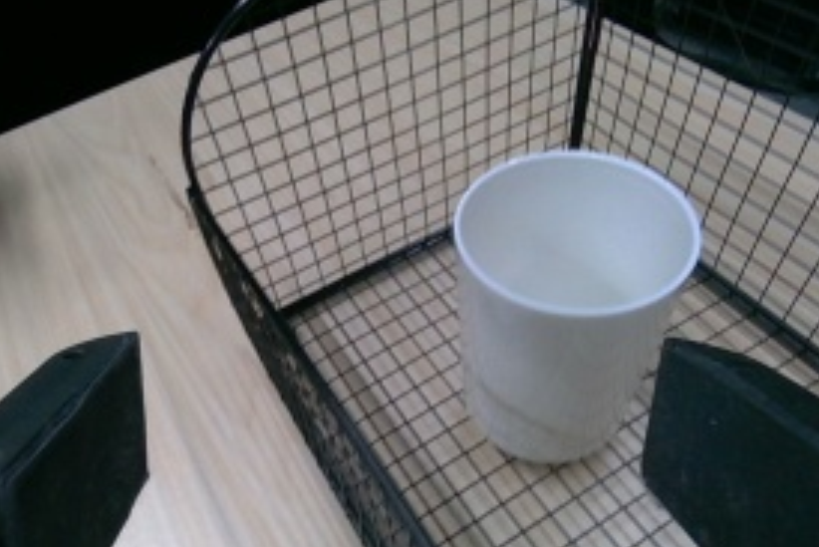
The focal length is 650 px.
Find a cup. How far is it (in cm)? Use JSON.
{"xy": [575, 222], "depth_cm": 24.1}
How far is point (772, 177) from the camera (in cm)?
34.8
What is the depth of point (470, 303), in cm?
20.6
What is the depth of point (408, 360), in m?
0.311
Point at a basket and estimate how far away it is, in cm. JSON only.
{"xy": [539, 536], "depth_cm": 24.8}
